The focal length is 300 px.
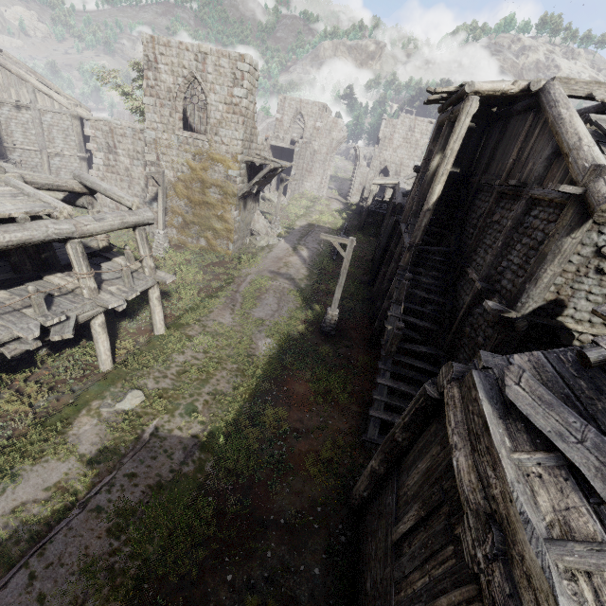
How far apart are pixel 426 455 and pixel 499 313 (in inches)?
169

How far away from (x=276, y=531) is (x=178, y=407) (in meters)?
4.58

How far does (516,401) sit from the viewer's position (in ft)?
12.1

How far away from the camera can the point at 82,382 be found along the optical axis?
9891mm

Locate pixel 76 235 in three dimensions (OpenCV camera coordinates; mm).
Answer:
(-6391, -1908, 8539)

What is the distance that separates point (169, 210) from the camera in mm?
20312

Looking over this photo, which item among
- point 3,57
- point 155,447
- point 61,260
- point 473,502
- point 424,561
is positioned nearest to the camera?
point 473,502

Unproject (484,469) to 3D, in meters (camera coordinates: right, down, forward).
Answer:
(2.04, 1.87, 3.40)

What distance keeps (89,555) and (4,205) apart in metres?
8.04

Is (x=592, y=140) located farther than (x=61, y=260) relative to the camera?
No

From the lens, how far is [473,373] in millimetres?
4418

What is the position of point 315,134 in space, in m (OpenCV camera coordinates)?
(1.62, -21.30, 38.41)

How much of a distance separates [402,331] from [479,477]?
8.06 metres

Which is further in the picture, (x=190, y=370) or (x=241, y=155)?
(x=241, y=155)

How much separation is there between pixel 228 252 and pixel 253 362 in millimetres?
11160

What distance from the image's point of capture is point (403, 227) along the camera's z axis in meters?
15.3

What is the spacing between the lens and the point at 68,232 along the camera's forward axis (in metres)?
8.32

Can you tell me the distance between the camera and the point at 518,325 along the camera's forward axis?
7273 mm

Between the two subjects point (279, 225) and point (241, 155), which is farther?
point (279, 225)

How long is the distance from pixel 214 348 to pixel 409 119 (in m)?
37.4

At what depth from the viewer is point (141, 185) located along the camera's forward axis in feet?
69.5

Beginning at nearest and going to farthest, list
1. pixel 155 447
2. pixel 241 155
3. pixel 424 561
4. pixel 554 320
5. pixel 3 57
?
pixel 424 561 < pixel 554 320 < pixel 155 447 < pixel 241 155 < pixel 3 57

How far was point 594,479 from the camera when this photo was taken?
277 centimetres
